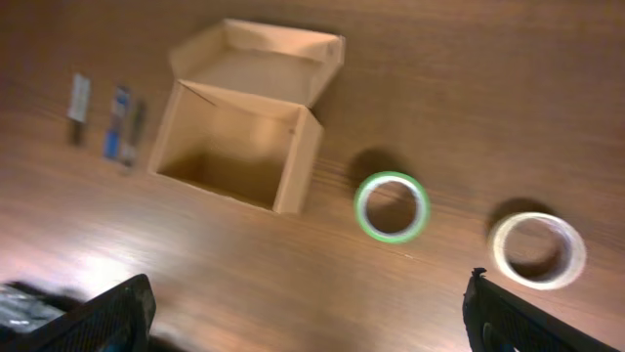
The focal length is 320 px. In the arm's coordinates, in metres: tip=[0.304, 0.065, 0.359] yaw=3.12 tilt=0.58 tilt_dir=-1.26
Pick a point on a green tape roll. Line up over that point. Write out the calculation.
Green tape roll: at (378, 179)
Where the gripper would land: (365, 230)
Offset right in the picture ≈ 0.021 m
Offset up in the picture ≈ 0.067 m
Picture right, in the arm's axes = (cos(yaw), sin(yaw)) = (cos(3.12), sin(3.12)) = (-1.000, 0.022)
Picture up, in the arm's axes = (-sin(yaw), cos(yaw)) = (-0.022, -1.000)
Move = offset right × picture right + offset up × picture up = 0.021 × (-1.000, 0.022) + 0.067 × (-0.022, -1.000) = (-0.022, -0.067) m
Target = tip + move = (0.304, 0.065) + (-0.022, -0.067) = (0.282, -0.002) m
Distance to move = √((-0.022)² + (-0.067)²) = 0.071 m
Lined up to begin with (within 0.02 m)? 0.071 ≥ 0.02, so no
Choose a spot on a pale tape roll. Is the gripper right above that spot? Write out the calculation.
Pale tape roll: at (567, 270)
Where the gripper would land: (365, 230)
Offset right in the picture ≈ 0.238 m
Offset up in the picture ≈ -0.043 m
Picture right, in the arm's axes = (cos(yaw), sin(yaw)) = (cos(3.12), sin(3.12)) = (-1.000, 0.022)
Picture up, in the arm's axes = (-sin(yaw), cos(yaw)) = (-0.022, -1.000)
Move = offset right × picture right + offset up × picture up = 0.238 × (-1.000, 0.022) + (-0.043) × (-0.022, -1.000) = (-0.237, 0.048) m
Target = tip + move = (0.304, 0.065) + (-0.237, 0.048) = (0.067, 0.113) m
Distance to move = √((-0.237)² + 0.048²) = 0.242 m
Lined up (within 0.02 m)? 0.242 ≥ 0.02, so no
